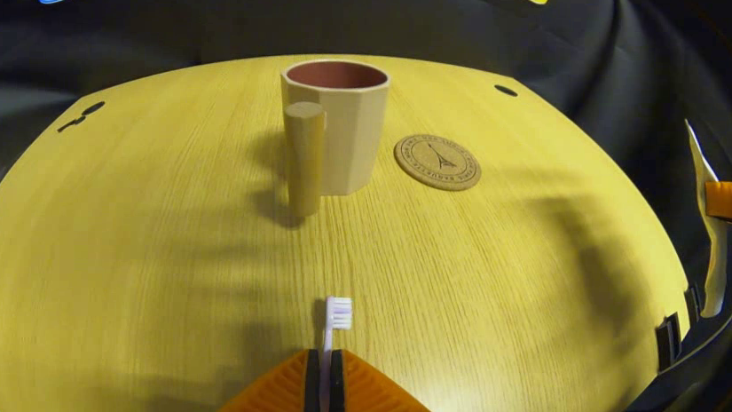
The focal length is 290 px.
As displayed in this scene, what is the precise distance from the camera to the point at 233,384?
0.114 meters

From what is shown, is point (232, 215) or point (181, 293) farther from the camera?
point (232, 215)

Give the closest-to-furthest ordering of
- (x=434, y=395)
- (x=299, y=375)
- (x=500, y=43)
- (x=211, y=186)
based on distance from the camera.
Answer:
(x=299, y=375), (x=434, y=395), (x=211, y=186), (x=500, y=43)

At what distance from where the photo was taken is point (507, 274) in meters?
0.193

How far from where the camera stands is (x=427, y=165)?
0.266m

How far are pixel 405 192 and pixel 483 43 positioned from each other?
1.799 feet

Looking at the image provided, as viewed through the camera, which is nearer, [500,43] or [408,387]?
[408,387]

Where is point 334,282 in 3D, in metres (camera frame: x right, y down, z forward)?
(-0.019, 0.055, 0.171)

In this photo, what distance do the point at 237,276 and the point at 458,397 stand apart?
0.165 meters

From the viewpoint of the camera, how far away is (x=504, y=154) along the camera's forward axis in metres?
0.318

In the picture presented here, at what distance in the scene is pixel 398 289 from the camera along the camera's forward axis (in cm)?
17.4

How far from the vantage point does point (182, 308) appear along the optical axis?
0.139 meters

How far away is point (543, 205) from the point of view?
0.262 metres

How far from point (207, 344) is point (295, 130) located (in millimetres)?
144

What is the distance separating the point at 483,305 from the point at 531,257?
0.240ft

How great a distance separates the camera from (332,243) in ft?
0.630

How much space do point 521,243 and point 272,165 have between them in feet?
0.757

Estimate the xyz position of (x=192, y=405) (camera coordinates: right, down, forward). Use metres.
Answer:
(-0.093, 0.125, 0.098)

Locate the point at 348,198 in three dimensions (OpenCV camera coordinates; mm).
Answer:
(-14, -7, 224)

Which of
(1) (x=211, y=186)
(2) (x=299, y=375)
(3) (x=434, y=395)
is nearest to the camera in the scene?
(2) (x=299, y=375)

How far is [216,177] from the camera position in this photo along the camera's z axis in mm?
223

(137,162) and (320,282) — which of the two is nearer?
(320,282)

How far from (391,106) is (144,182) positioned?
0.308 meters
